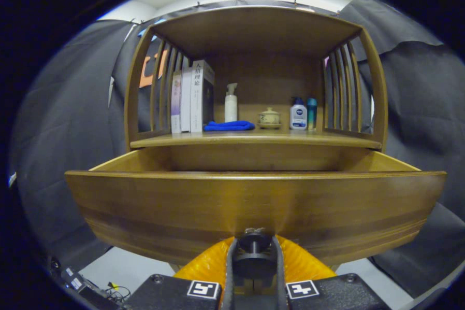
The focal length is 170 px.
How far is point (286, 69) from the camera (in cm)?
51.6
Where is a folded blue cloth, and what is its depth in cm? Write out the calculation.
Pixel: (228, 125)
Opposite edges: (204, 126), (254, 125)
Size in the image = √((254 - 204)² + (126 - 125)²) = 50 px
Physical size ≈ 14.8 cm
Distance from the camera = focal length × physical size / size in the image = 170 × 14.8 / 50 = 50.3 cm
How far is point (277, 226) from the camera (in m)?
0.136
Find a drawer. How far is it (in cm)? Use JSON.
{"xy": [139, 161], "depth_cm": 28.0}
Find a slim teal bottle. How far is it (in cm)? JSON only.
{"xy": [311, 113], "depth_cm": 55.5}
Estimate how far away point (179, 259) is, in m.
0.147
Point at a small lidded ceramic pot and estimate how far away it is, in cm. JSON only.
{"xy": [269, 117], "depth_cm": 51.4}
